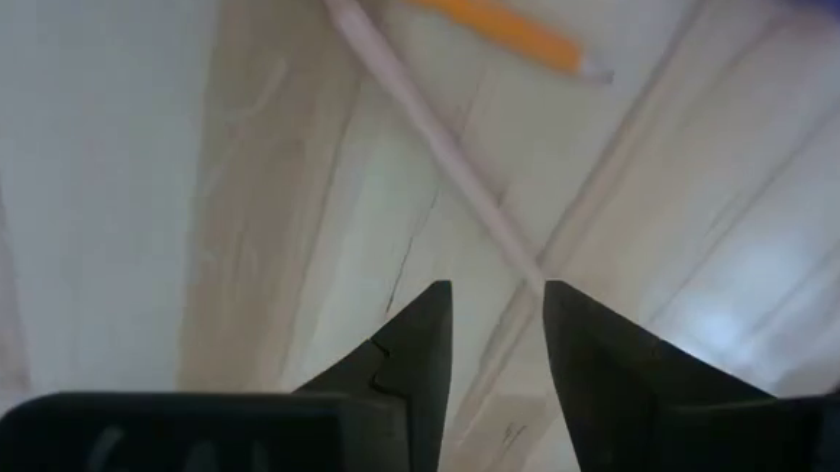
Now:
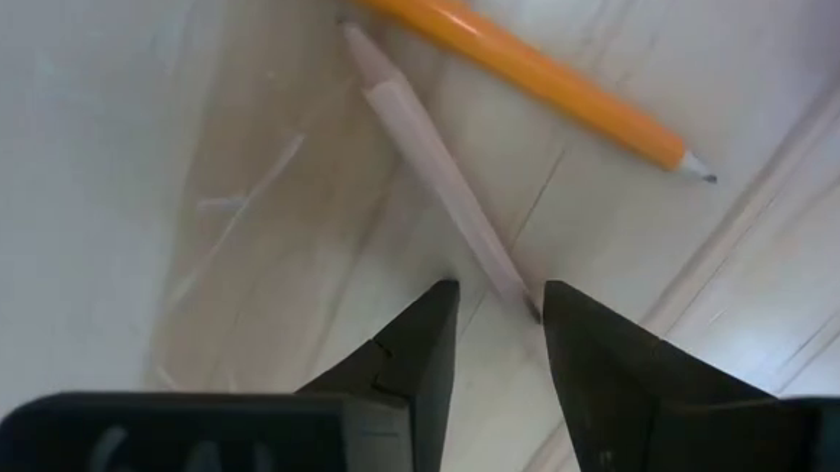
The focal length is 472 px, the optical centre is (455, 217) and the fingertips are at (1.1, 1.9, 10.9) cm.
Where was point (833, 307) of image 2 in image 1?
[727, 198]
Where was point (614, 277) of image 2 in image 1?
[544, 170]
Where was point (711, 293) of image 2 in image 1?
[622, 185]
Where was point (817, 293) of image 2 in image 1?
[715, 184]
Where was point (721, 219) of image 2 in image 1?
[623, 113]
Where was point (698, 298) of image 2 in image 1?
[612, 188]
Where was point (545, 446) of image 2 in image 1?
[507, 310]
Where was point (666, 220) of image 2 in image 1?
[578, 116]
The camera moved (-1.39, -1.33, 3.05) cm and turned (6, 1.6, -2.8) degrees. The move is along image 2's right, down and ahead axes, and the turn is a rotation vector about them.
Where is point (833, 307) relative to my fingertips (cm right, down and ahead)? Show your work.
In image 1: (727, 198)
Lens distortion: small
Without the rotation = (727, 198) rotated by (-6, -1.6, 2.8) degrees = (710, 260)
Parallax in x = 710 − 833 = -123 px
Pixels from centre = 710 − 455 = 255 px
Depth = (focal length × move right − pixels from centre × move ahead) ÷ parallax = (472 × (-1.39) − 255 × 3.05) ÷ (-123) = (-656.08 − 777.75) ÷ (-123) = -1433.83 ÷ (-123) = 11.7 cm
Right of the camera = (x − centre x) × depth ÷ focal length = (833 − 455) × 11.7 ÷ 472 = 9.4 cm
Down from the camera = (y − centre y) × depth ÷ focal length = (307 − 217) × 11.7 ÷ 472 = 2.2 cm
Offset = (right, down, depth) − fingertips = (9.4, 2.2, 11.7) − (1.1, 1.9, 10.9) = (8.3, 0.3, 0.8) cm
Would the fingertips close on that exact spot? no
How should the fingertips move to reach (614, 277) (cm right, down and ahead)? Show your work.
In image 1: (544, 170)
Lens distortion: small
Without the rotation = (544, 170) rotated by (-6, -1.6, 2.8) degrees = (531, 224)
Parallax in x = 531 − 614 = -83 px
Pixels from centre = 531 − 455 = 76 px
Depth = (focal length × move right − pixels from centre × move ahead) ÷ parallax = (472 × (-1.39) − 76 × 3.05) ÷ (-83) = (-656.08 − 231.8) ÷ (-83) = -887.88 ÷ (-83) = 10.7 cm
Right of the camera = (x − centre x) × depth ÷ focal length = (614 − 455) × 10.7 ÷ 472 = 3.6 cm
Down from the camera = (y − centre y) × depth ÷ focal length = (277 − 217) × 10.7 ÷ 472 = 1.4 cm
Offset = (right, down, depth) − fingertips = (3.6, 1.4, 10.7) − (1.1, 1.9, 10.9) = (2.5, -0.5, -0.2) cm
Would the fingertips close on that exact spot? maybe
